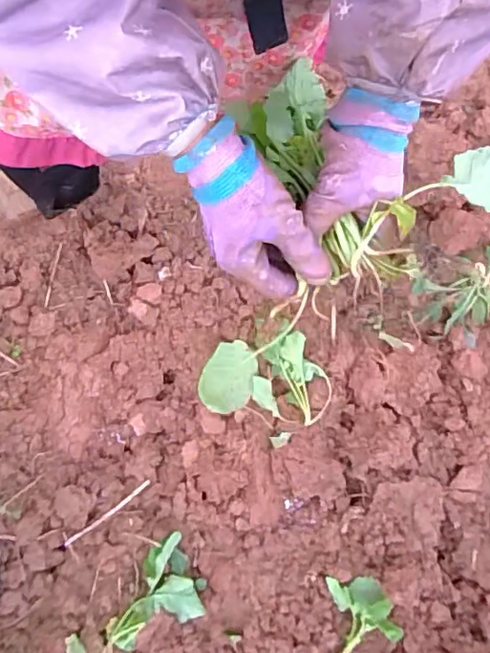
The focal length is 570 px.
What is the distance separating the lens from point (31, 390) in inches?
39.53

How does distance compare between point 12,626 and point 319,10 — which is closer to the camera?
point 319,10

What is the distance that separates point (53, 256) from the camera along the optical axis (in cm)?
103.0

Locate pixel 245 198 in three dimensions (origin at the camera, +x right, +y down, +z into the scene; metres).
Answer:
(0.000, -0.086, 0.371)

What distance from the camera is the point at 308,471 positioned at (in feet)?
3.479

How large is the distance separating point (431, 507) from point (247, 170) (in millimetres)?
801

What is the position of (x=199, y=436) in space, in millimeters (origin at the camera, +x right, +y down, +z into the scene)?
(-81, 183, 1000)

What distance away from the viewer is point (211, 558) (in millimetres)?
1022

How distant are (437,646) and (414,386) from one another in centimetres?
40.5

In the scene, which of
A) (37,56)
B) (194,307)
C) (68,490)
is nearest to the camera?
(37,56)

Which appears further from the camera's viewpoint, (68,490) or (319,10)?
(68,490)

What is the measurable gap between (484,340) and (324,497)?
41.8 cm

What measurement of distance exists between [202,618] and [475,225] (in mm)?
837

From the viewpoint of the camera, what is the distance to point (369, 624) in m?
0.977

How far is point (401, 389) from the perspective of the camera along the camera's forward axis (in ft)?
3.468

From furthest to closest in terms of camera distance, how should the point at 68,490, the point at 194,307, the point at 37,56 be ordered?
the point at 194,307 > the point at 68,490 > the point at 37,56

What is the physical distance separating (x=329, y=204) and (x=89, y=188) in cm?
63.7

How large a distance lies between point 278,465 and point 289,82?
708 mm

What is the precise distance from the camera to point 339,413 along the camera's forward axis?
1063 millimetres

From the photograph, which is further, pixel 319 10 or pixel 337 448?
pixel 337 448

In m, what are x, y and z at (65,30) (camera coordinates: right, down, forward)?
(-0.104, -0.171, 0.303)

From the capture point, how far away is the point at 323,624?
1.008 meters

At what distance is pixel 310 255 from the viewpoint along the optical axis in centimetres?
39.8
